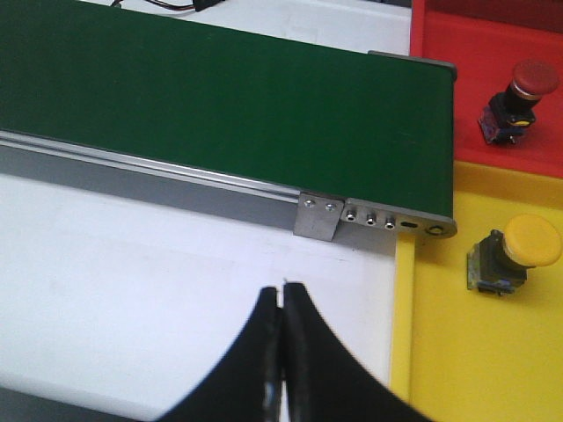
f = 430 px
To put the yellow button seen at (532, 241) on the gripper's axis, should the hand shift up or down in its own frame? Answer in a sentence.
In the end effector's frame, pointing straight at the yellow button seen at (532, 241) requires the gripper to move down.
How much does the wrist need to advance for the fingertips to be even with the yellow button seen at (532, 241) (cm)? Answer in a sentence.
The axial distance from the jaws to the yellow button seen at (532, 241) is 16.9 cm.
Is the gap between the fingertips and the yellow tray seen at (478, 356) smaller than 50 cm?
Yep.
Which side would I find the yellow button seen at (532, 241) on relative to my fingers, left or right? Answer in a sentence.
With respect to the fingers, the yellow button seen at (532, 241) is located on the right.
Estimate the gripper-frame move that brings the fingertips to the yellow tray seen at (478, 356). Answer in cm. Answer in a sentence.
The TCP reaches the yellow tray seen at (478, 356) after a tool-frame translation of 14.5 cm to the right, 15.3 cm down and 16.9 cm forward.
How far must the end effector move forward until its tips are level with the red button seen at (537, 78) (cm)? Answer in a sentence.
The forward distance from the fingertips along the tool axis to the red button seen at (537, 78) is 28.3 cm.
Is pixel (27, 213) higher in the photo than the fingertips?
Yep.
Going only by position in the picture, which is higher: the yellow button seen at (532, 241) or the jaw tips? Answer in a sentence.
The yellow button seen at (532, 241) is higher in the picture.
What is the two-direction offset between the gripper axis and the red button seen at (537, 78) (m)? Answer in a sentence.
To line the gripper up with the red button seen at (537, 78) in its own frame, it should move 0.212 m to the right and 0.038 m up.
